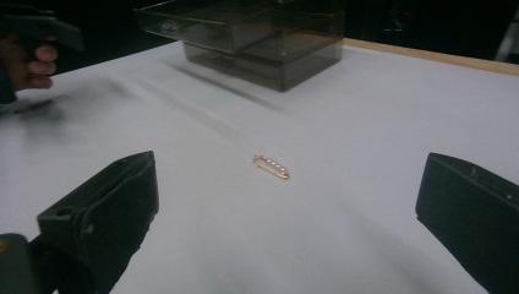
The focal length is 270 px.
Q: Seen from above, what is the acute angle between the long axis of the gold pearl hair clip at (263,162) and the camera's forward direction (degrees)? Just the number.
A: 42
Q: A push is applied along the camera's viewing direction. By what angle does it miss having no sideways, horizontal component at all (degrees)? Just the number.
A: 53
